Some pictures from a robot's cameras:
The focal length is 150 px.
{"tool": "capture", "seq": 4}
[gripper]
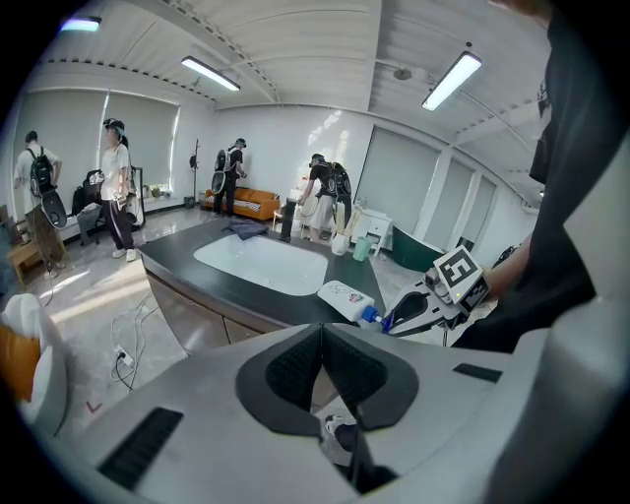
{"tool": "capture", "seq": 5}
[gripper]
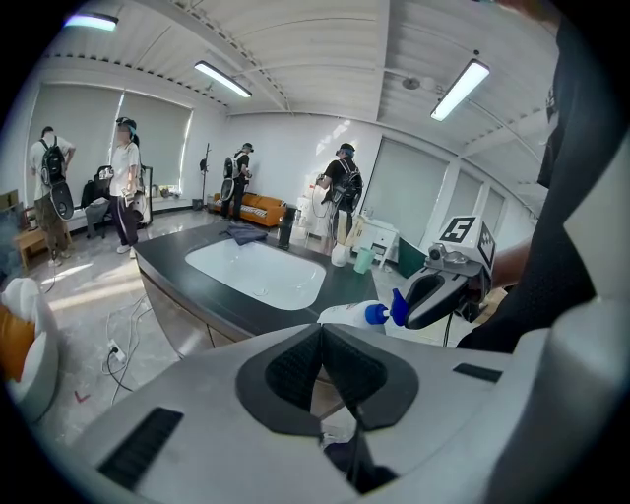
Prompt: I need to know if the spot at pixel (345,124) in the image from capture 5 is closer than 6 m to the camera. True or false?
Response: True

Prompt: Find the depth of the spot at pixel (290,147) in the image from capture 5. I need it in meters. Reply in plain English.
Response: Roughly 2.98 m.

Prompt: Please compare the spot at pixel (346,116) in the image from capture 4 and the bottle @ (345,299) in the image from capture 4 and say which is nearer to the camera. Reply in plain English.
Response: The nearer one is the bottle @ (345,299) in the image from capture 4.

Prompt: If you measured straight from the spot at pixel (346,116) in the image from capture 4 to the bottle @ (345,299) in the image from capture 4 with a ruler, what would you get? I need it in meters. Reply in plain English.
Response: Around 3.70 m, point to point.

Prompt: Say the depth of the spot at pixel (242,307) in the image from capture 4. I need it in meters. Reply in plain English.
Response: Estimated at 0.28 m.

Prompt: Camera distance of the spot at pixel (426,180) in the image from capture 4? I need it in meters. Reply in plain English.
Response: Around 2.69 m.

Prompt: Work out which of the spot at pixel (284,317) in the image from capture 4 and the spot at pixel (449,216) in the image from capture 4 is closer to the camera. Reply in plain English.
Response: The spot at pixel (284,317) in the image from capture 4 is nearer the lens.

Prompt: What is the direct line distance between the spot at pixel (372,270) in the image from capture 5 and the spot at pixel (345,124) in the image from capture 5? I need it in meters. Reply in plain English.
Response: roughly 3.09 m

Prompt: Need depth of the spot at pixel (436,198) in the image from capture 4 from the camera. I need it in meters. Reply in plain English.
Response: That's 2.69 m.

